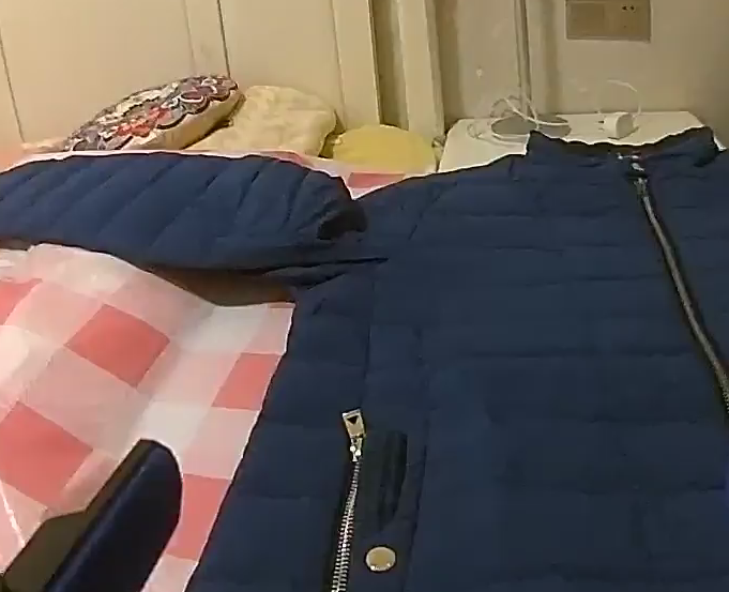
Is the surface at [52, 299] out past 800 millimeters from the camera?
nope
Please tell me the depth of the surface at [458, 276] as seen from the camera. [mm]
466 millimeters
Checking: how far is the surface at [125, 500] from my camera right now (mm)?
95 millimeters
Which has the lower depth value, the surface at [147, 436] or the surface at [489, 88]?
the surface at [147, 436]
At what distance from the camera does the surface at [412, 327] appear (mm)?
420 millimeters
